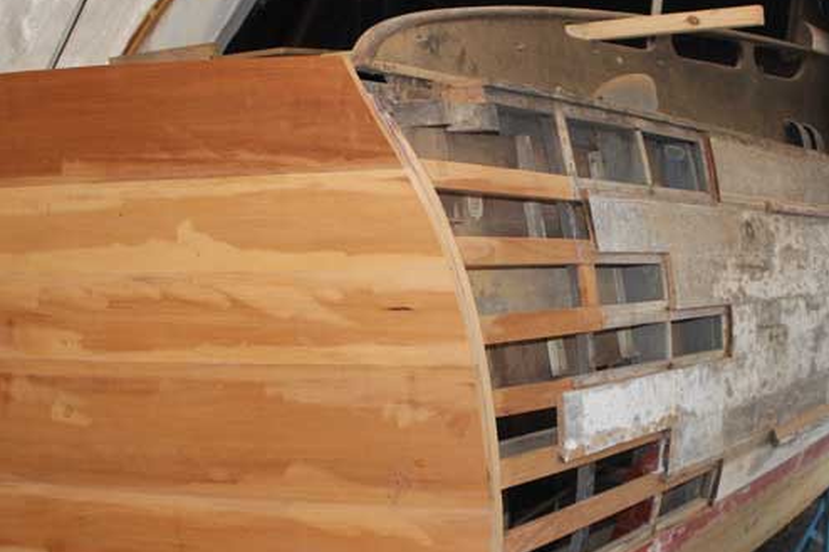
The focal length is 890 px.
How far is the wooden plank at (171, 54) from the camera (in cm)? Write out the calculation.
Edges: (108, 59), (220, 49)
Real size: about 22.1 cm
Apparent size = sqrt((220 - 108)^2 + (59 - 49)^2) = 112 px
Depth = focal length * real size / apparent size = 890 * 22.1 / 112 = 175.6 cm
